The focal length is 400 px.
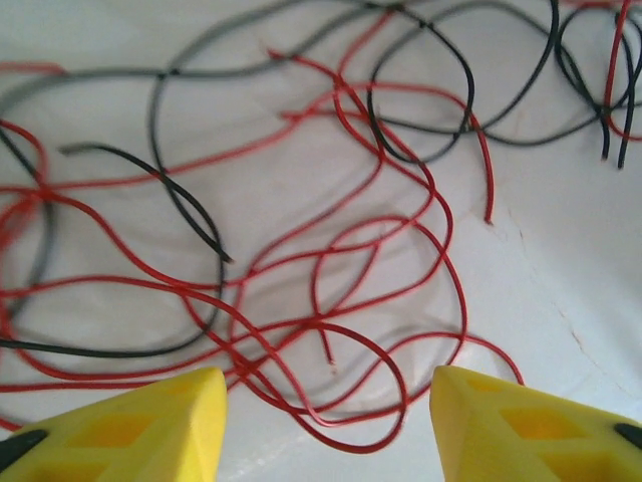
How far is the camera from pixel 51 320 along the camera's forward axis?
0.185 meters

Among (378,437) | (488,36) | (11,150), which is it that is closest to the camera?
(11,150)

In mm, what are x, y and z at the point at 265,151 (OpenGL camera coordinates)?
(-30, 48, -211)

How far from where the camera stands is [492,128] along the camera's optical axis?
0.241 m

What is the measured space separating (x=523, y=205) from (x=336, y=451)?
18.1 centimetres

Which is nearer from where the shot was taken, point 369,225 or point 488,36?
point 369,225

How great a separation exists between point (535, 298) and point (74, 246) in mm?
258

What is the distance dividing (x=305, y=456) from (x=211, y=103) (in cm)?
19.2

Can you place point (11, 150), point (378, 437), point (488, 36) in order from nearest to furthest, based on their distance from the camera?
point (11, 150) → point (378, 437) → point (488, 36)

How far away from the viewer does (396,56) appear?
0.755 feet

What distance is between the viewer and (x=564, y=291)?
246 millimetres

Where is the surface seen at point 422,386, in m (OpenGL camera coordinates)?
(0.057, -0.082, -0.222)

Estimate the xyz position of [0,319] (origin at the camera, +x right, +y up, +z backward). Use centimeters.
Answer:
(-14.7, -3.6, -17.9)

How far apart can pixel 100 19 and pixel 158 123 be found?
59 millimetres

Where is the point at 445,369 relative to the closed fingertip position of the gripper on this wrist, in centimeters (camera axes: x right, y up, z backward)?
(2.6, 0.7, 0.7)

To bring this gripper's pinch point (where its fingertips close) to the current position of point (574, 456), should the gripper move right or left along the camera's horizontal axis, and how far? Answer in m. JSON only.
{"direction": "right", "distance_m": 0.036}

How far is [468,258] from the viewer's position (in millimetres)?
233

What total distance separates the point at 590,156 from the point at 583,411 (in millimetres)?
244

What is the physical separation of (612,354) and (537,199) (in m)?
0.112

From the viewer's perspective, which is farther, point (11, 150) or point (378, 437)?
point (378, 437)

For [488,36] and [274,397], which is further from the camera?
[488,36]

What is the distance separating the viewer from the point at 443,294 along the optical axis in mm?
228

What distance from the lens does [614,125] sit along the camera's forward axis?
259 millimetres

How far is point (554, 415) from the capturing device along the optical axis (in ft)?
0.226

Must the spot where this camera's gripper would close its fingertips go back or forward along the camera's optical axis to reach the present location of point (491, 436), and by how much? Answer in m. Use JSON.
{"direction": "back", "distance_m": 0.032}

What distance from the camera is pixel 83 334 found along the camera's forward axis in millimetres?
187

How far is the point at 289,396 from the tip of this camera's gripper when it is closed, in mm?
124
